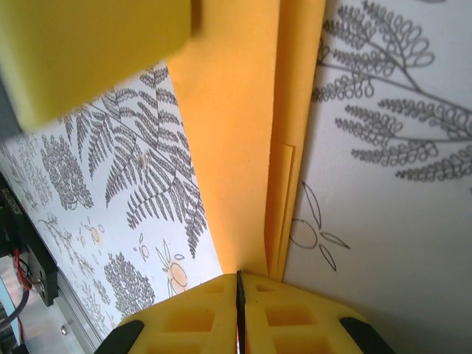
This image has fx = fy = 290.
Image vertical correction to aim the jaws at the thin orange-yellow paper sheet at <223, 70>: up
left/right shift for the thin orange-yellow paper sheet at <223, 70> (millimeters): left by 5
